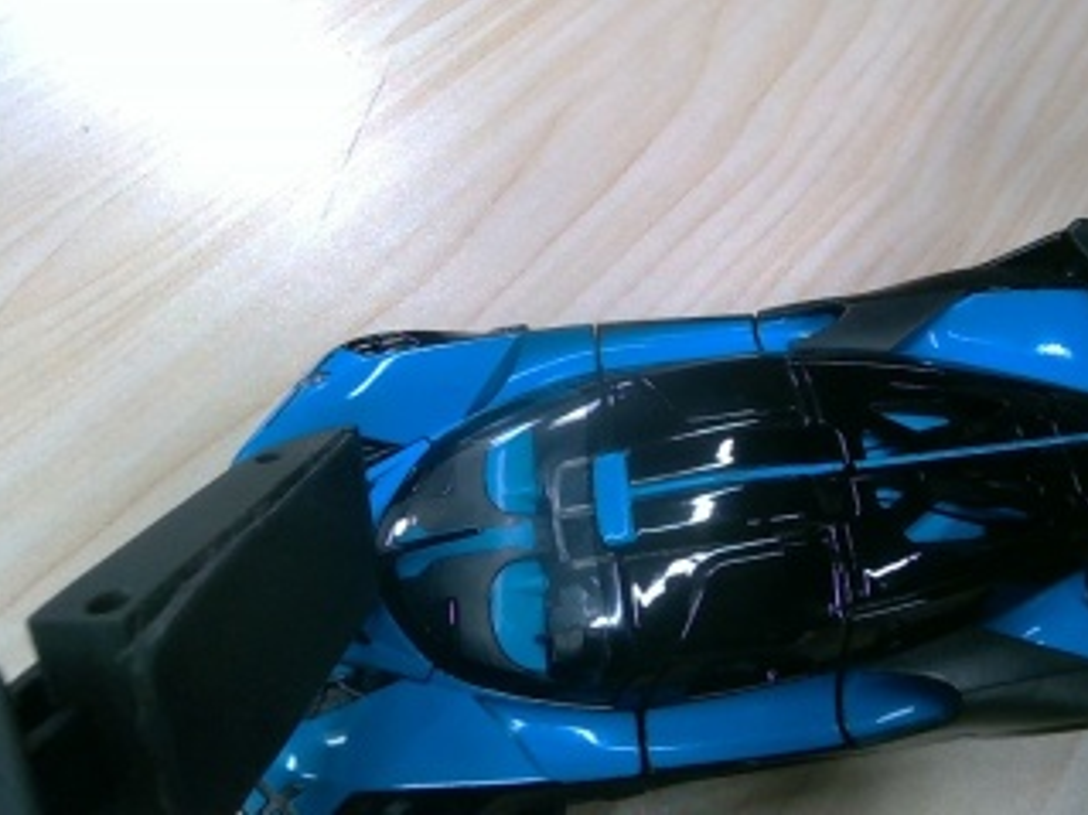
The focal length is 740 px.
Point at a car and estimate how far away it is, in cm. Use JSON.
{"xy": [734, 520], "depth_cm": 8.7}
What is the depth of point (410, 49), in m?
0.171
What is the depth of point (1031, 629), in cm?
8.9
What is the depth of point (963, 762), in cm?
10.8
